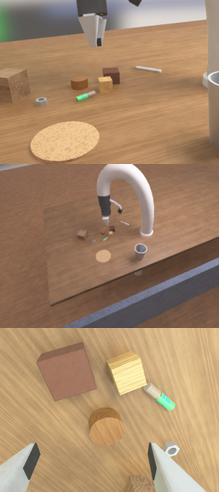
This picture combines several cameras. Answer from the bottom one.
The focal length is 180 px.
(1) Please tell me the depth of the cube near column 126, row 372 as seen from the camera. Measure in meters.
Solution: 0.155 m.
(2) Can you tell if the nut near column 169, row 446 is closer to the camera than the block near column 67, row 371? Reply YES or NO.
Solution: NO.
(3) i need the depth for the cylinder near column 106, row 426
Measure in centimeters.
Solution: 18.9 cm.
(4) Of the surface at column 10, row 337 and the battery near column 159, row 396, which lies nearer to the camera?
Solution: The surface at column 10, row 337.
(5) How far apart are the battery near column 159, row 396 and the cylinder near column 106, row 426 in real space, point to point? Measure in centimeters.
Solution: 6.5 cm.
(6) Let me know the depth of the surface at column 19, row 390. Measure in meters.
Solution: 0.175 m.
